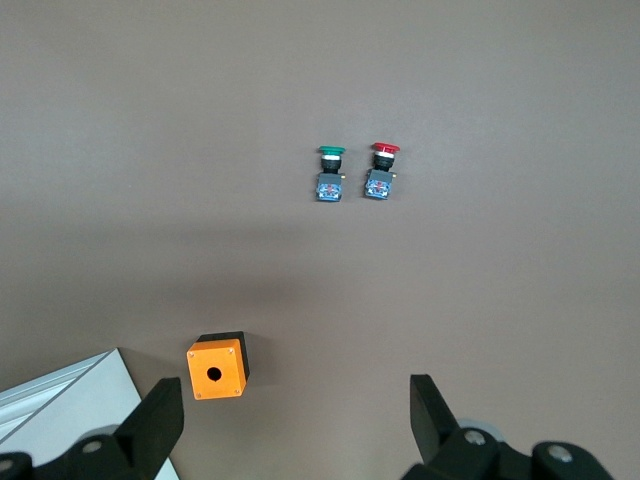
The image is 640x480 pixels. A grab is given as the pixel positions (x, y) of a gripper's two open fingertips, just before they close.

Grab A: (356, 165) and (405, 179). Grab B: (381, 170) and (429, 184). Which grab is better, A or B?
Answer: A

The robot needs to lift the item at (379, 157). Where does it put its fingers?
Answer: [[362, 166], [399, 175]]

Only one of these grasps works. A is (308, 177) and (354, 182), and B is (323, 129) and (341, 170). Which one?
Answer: A

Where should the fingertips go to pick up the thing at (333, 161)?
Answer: [[313, 172], [350, 175]]

